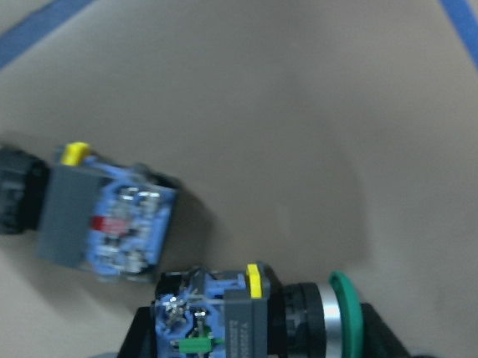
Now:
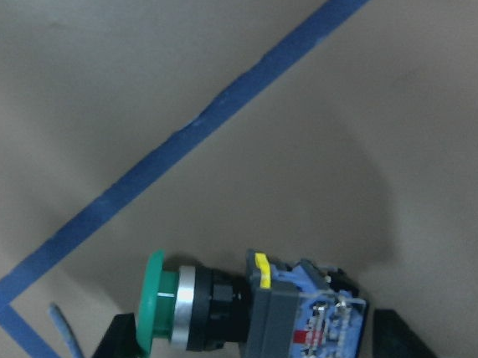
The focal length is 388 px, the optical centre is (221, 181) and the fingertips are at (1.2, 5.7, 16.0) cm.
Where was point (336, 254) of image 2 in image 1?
[184, 169]
